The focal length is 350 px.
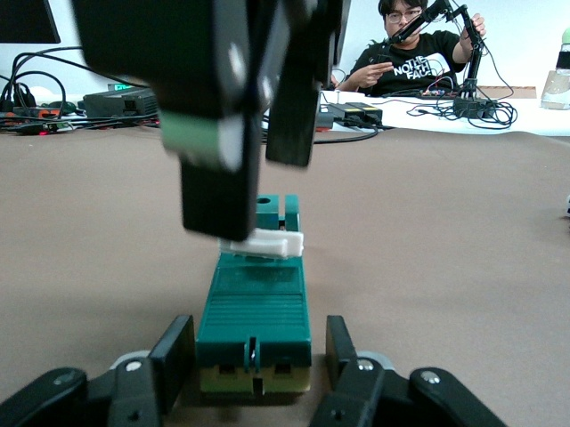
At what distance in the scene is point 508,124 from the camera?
0.757m

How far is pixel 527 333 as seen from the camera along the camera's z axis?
16.9 centimetres

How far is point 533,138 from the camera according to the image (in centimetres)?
58.8

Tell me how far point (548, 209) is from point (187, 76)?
0.348 metres

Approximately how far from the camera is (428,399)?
0.316ft

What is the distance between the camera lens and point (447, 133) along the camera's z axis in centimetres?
61.6

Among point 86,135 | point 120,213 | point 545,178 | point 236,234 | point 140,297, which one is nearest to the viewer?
point 236,234

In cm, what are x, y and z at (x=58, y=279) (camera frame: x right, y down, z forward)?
(-13.9, 3.8, 20.8)

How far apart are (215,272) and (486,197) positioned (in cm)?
29.1

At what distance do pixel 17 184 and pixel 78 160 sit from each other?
0.095 metres

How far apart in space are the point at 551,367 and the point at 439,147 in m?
0.428

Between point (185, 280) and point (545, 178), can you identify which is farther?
point (545, 178)

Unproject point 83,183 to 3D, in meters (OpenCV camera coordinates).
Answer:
(-0.216, -0.036, 0.362)

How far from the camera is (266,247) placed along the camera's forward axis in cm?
14.7

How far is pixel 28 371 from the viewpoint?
5.79 inches

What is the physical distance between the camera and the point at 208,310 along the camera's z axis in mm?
141

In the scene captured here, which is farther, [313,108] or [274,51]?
[313,108]

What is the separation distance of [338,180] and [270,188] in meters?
0.078

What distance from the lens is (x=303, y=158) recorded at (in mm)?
183

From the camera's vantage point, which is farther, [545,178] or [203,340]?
[545,178]

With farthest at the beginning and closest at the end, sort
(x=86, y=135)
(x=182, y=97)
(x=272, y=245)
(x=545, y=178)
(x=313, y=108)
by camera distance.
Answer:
(x=86, y=135) → (x=545, y=178) → (x=313, y=108) → (x=272, y=245) → (x=182, y=97)

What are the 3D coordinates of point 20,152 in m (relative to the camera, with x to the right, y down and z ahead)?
(-0.373, -0.091, 0.477)

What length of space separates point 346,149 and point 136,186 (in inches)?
11.60
